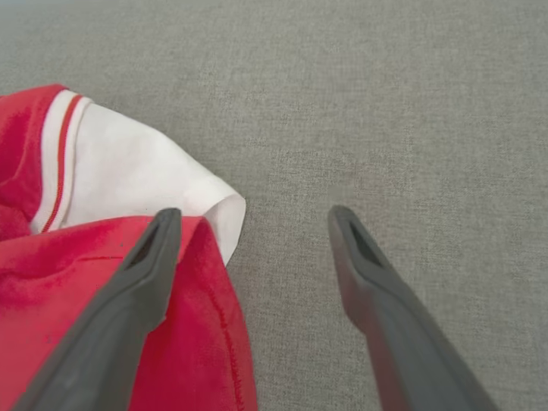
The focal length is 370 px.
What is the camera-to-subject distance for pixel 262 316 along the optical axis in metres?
0.181

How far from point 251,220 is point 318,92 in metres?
0.088

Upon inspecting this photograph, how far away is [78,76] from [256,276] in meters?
0.199

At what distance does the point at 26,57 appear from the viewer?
28.3 centimetres

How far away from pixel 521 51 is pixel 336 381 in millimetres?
211

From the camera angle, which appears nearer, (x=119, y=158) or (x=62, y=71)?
(x=119, y=158)

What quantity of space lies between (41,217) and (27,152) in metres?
0.035

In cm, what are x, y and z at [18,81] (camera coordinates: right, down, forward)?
(-19.3, -9.3, 27.1)

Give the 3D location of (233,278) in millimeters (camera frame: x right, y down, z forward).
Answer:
(-20, 36, 189)

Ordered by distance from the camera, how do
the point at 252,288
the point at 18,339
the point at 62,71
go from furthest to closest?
the point at 62,71 → the point at 252,288 → the point at 18,339

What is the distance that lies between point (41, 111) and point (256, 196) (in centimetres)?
11.7

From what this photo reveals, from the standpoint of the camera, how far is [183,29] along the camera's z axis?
268 millimetres

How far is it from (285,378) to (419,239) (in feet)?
0.293

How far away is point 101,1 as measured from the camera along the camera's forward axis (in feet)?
1.012

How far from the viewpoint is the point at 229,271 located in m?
0.190

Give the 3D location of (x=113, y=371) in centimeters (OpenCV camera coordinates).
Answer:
(-2.8, 2.9, 6.7)

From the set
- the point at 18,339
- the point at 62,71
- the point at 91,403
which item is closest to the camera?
the point at 91,403

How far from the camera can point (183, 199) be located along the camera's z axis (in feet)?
0.597

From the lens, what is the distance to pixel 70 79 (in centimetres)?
26.2

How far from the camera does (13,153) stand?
18.7 cm

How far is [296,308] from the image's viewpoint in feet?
0.590

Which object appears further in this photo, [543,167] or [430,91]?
[430,91]

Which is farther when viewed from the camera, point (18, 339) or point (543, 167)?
point (543, 167)
